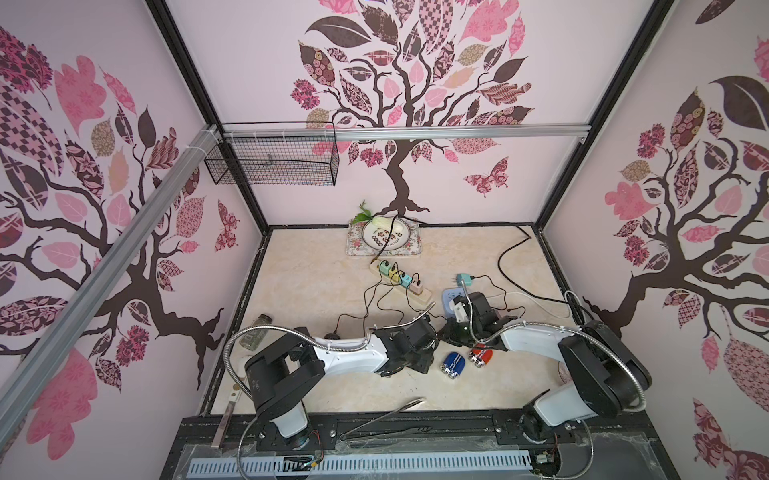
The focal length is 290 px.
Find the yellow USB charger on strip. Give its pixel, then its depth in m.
(394, 278), 0.992 m
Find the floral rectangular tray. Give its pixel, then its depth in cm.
(355, 245), 115.9 cm
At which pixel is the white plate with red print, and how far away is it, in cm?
(375, 237), 118.2 cm
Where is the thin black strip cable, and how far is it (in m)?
(398, 217), 1.233 m
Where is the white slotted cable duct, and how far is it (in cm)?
(295, 465), 73.6 cm
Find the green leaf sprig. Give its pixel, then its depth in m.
(365, 215), 1.206 m
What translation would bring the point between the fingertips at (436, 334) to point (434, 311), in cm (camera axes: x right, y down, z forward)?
0.4, -5.8, 7.0
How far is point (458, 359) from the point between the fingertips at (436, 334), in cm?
10.1
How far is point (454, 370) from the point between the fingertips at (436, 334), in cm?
12.3
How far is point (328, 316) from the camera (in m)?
0.967
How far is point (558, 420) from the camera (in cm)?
60.2
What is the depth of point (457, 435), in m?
0.755
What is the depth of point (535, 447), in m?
0.734
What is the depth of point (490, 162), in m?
1.069
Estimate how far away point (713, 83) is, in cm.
60.7
